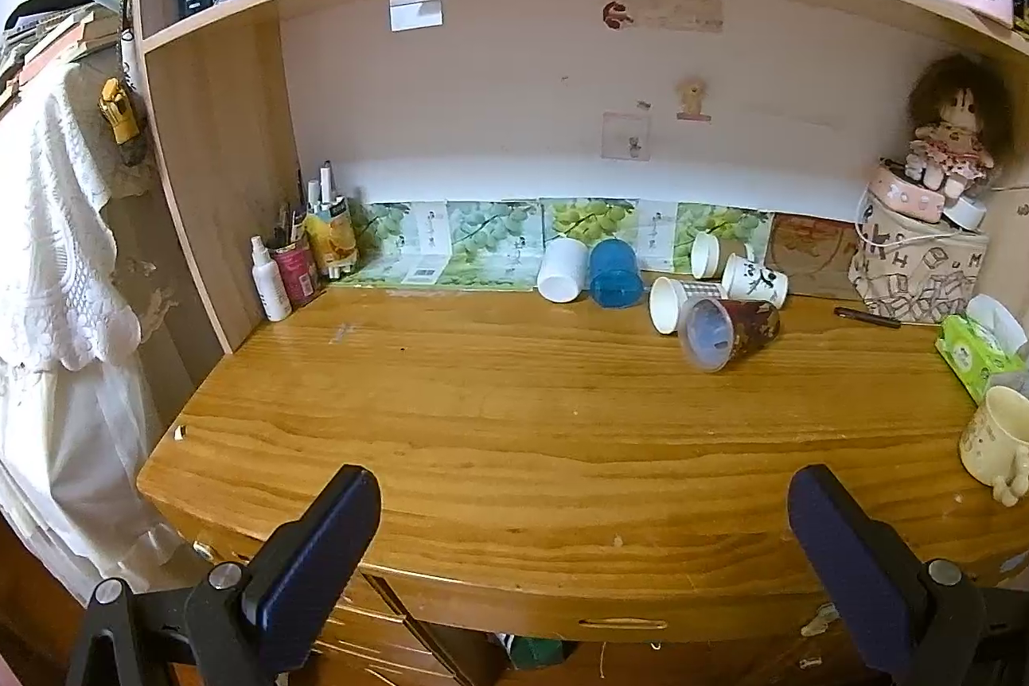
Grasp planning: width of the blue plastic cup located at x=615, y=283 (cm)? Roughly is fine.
7 centimeters
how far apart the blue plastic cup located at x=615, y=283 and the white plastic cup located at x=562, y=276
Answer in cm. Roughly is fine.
7 centimeters
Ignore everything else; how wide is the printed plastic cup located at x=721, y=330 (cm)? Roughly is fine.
7 centimeters
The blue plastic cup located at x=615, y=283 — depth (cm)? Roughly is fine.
66 centimeters
